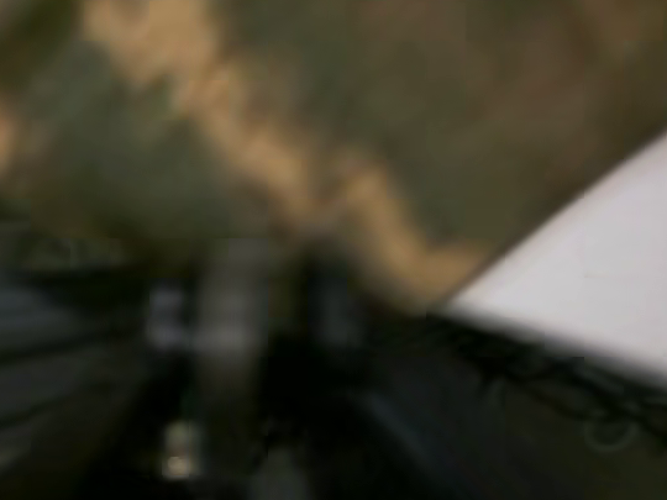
Find the distance between the spot at pixel (576, 117) and the camera.
133 millimeters
Which one is more distant from the lens: the spot at pixel (558, 79) or the sleeve seen at (268, 68)?
the sleeve seen at (268, 68)
What depth would a depth sensor at the camera report for the spot at pixel (271, 53)?
155 millimeters
